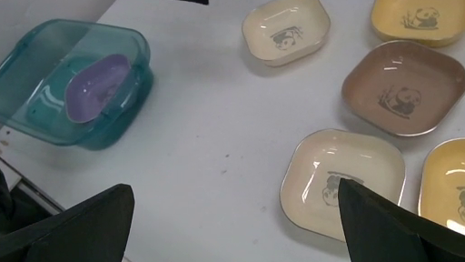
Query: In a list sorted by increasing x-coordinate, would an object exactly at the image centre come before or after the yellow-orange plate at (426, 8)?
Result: before
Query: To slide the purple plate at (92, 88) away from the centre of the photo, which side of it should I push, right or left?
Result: right
